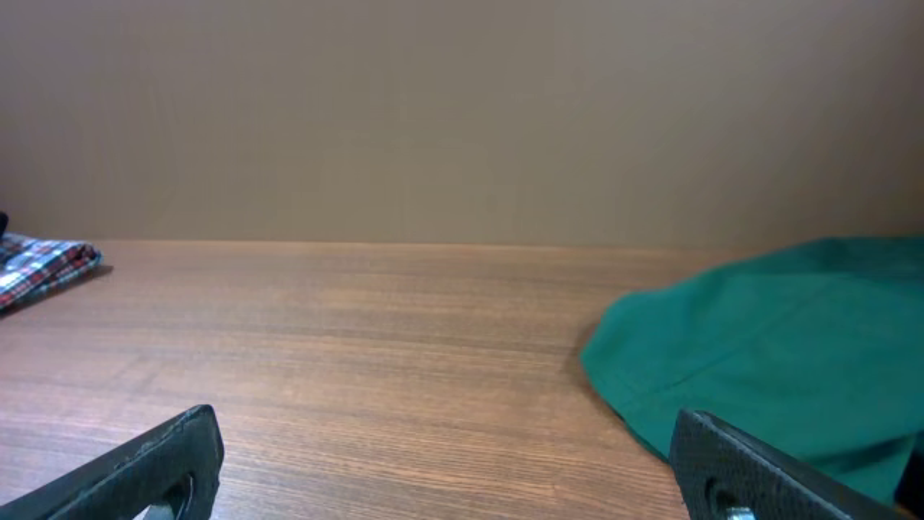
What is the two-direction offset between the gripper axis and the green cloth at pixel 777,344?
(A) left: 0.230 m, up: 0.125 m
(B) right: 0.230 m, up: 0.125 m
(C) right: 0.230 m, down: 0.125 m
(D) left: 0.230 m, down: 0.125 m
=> C
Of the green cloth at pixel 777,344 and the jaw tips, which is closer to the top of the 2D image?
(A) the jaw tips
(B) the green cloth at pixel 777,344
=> B
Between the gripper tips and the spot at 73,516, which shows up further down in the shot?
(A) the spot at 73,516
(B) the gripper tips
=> A
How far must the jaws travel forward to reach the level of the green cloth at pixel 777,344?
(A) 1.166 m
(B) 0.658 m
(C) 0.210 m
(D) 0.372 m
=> C
